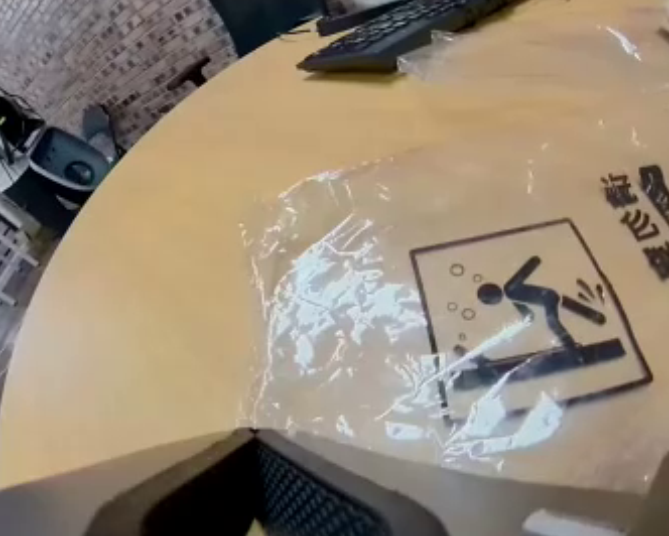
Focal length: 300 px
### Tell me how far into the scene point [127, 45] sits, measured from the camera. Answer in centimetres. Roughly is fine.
134cm

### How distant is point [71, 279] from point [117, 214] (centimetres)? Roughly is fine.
9cm

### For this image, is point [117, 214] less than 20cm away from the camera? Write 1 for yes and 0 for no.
0

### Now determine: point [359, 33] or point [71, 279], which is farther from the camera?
point [359, 33]

